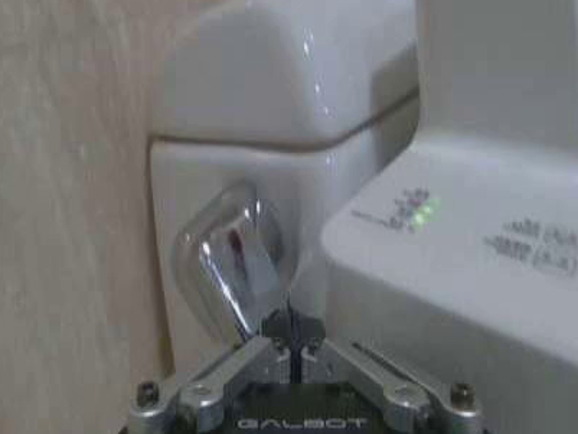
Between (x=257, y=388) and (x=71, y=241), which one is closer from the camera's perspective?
(x=257, y=388)

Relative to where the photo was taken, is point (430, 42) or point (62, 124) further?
point (62, 124)

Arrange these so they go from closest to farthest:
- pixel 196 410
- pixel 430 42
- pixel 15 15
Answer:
pixel 196 410
pixel 430 42
pixel 15 15

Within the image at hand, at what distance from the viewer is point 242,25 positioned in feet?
0.836

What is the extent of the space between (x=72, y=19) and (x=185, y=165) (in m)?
0.108

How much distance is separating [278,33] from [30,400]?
229mm

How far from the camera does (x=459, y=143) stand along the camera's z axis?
0.683ft

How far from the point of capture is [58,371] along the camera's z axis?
0.306 m

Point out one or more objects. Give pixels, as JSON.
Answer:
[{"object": "chrome flush lever", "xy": [232, 257]}]

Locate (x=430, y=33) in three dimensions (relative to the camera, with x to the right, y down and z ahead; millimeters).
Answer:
(63, -62, 210)

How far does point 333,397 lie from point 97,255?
23.3 cm

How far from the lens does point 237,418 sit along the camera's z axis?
13.4cm

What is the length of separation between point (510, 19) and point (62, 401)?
1.015 feet

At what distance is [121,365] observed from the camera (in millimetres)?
344

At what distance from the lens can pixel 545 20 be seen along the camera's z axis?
186 mm

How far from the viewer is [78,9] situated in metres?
0.305

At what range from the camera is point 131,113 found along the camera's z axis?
33.7 cm

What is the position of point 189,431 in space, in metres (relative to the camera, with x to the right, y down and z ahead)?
(-0.027, 0.043, 0.128)
